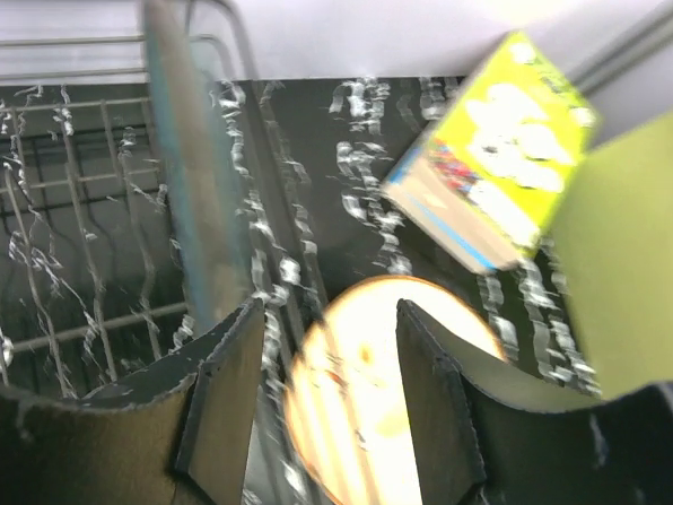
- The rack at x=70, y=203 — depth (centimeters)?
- 33.9 centimeters
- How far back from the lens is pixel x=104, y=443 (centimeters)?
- 4.8 centimeters
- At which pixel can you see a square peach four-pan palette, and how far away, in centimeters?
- I can't answer that: there isn't a square peach four-pan palette in the photo.
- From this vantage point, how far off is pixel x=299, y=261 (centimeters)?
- 38.9 centimeters
